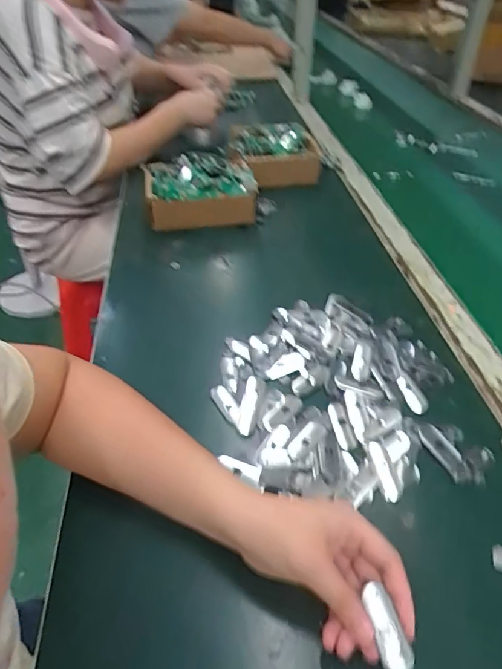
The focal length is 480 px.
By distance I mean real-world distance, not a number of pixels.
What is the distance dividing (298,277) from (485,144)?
2.130ft

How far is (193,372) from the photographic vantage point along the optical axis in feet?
2.93

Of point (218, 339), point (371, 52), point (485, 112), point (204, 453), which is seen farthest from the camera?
point (371, 52)

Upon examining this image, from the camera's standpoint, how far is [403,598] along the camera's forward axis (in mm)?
307

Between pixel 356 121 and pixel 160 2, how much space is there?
0.57 m

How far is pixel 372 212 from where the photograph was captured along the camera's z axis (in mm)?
772

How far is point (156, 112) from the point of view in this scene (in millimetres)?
985

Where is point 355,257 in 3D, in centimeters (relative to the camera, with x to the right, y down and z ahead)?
(15.6, -11.4, 72.0)

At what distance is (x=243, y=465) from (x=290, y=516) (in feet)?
0.32

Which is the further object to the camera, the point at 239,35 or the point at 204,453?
the point at 239,35

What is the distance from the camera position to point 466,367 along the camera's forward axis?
0.52 m

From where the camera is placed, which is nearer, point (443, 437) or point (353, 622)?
point (353, 622)

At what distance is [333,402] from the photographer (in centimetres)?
48.5

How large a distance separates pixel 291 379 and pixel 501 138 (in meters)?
0.90

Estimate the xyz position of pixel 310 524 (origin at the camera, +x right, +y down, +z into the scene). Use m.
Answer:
(0.040, 0.127, 0.323)

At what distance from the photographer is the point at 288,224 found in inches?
30.27

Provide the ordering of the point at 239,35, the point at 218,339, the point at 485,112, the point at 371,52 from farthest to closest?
the point at 371,52, the point at 239,35, the point at 485,112, the point at 218,339

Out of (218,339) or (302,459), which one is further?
(218,339)

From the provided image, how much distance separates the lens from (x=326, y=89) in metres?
1.31

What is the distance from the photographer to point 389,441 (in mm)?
440

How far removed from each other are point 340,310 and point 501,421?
0.21m

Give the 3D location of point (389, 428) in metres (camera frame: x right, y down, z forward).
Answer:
(0.129, 0.088, 0.449)

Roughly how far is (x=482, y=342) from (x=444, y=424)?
0.14 m
